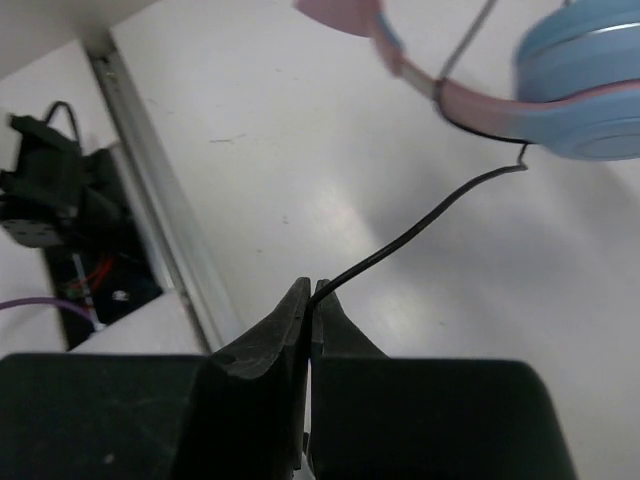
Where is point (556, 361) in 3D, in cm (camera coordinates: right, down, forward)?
(18.5, 10.1, 31.5)

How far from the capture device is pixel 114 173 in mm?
442

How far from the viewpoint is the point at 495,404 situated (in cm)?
3.1

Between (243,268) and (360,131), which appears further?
(360,131)

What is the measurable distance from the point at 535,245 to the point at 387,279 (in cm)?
13.5

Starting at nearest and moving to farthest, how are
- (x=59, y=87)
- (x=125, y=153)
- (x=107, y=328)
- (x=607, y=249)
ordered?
(x=607, y=249) < (x=107, y=328) < (x=125, y=153) < (x=59, y=87)

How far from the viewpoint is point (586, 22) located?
0.509 ft

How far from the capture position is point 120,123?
477 mm

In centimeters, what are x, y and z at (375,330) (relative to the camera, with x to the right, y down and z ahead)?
(4.1, 8.2, 34.6)

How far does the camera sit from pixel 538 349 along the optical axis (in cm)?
32.0

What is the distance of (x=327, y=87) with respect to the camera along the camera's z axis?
0.439 metres

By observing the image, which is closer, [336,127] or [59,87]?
[336,127]

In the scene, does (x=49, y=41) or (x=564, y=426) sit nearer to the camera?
(x=564, y=426)

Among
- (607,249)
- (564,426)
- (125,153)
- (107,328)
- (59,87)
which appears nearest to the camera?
(564,426)

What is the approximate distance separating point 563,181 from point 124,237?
1.430ft

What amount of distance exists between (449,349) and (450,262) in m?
0.076

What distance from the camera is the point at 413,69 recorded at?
0.650ft

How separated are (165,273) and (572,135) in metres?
0.360

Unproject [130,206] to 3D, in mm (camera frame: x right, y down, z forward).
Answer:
(-216, -33, 425)

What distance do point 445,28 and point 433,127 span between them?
0.131m

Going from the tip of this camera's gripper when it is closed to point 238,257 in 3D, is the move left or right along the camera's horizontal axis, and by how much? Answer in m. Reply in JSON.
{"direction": "left", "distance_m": 0.084}

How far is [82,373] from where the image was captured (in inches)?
1.28

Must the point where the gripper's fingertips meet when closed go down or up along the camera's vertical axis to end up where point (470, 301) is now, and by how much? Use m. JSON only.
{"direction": "down", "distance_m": 0.037}

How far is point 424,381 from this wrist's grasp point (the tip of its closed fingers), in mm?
118

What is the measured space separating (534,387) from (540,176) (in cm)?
38.7

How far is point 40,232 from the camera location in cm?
31.5

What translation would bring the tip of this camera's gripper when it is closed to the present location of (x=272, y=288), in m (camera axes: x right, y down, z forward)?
(-0.048, 0.030, 0.225)
